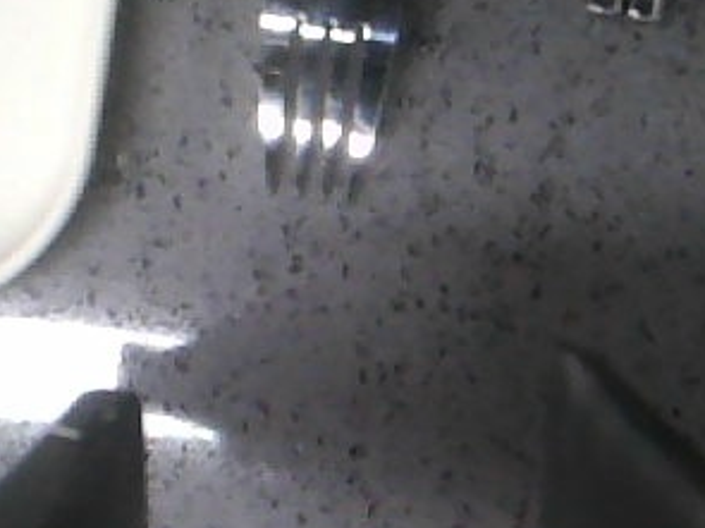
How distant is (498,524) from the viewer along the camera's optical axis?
218 millimetres

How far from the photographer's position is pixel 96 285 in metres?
0.216

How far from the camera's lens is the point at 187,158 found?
21.5 centimetres

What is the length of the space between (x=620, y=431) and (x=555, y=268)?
11.6 cm

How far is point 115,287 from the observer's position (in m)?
0.216

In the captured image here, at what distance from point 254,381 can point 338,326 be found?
0.018m

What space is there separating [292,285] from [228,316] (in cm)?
1.3

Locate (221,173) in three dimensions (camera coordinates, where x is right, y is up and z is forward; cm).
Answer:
(-2.4, 1.7, 21.5)

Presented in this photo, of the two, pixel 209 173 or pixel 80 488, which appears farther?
pixel 209 173

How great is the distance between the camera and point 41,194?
21.1cm

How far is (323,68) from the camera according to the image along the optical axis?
0.693 feet

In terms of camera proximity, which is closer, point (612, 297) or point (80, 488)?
point (80, 488)

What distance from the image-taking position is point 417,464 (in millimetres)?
217

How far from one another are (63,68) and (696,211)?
4.65 inches

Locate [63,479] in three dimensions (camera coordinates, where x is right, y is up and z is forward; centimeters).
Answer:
(-2.3, -1.7, 9.4)

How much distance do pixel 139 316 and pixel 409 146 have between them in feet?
0.192

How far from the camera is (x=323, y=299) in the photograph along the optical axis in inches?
8.51

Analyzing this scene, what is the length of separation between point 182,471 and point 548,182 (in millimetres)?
85

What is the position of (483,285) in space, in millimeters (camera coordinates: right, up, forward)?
(24, -4, 216)

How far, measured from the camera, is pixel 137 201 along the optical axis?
0.216 metres

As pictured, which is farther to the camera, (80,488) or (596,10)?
(596,10)
